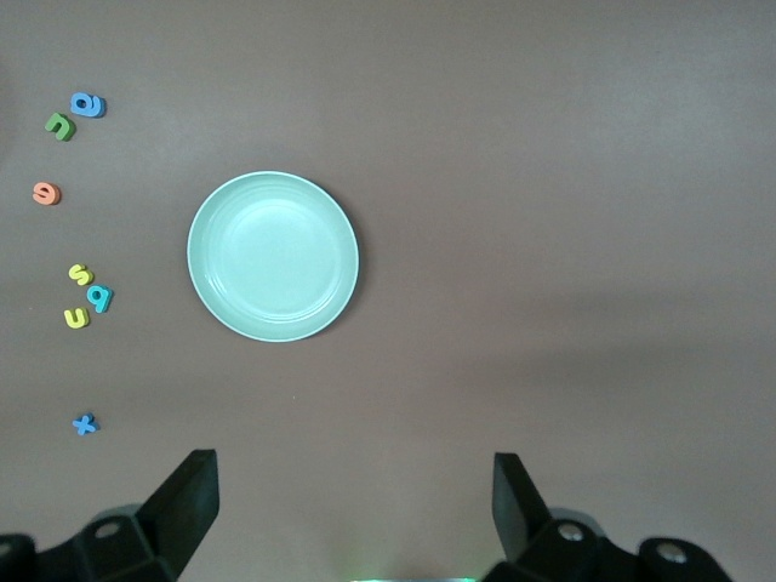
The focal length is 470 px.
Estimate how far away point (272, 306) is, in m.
0.57
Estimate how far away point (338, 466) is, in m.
0.62
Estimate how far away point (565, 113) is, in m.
0.53
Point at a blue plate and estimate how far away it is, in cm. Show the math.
Pixel: (273, 249)
Endpoints: (188, 256), (358, 256)
Size in pixels = 358 − 188 = 170 px
Physical size ≈ 19.8 cm
Depth = focal length × physical size ÷ size in pixels = 470 × 19.8 ÷ 170 = 54.7 cm
